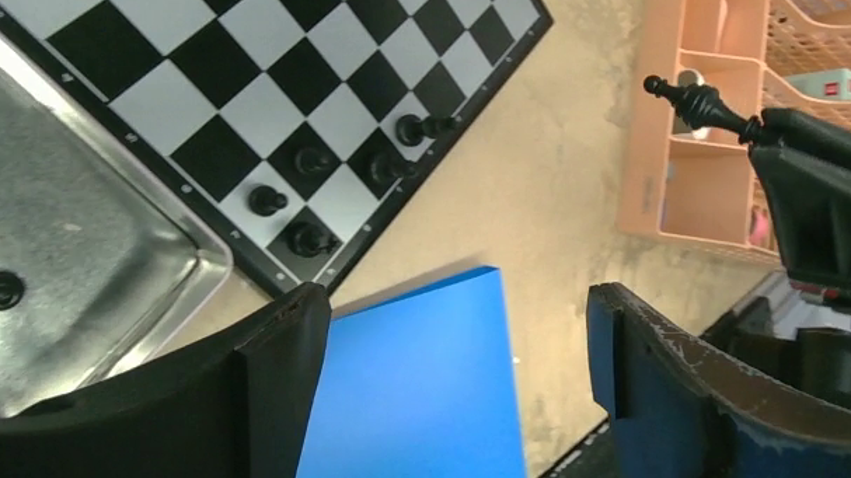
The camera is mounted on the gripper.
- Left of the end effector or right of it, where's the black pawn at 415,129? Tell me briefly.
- Left, no doubt.
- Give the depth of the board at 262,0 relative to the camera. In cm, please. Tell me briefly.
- Approximately 30.1 centimeters.
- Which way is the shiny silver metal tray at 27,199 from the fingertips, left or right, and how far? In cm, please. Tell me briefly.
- My estimate is 18.8 centimeters left.
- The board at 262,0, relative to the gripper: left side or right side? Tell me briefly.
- Left, no doubt.
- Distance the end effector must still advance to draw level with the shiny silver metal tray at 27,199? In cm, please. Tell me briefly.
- Estimated 8.5 centimeters.
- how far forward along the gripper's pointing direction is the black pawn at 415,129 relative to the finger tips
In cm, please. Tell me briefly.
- That'd be 18.6 centimeters.
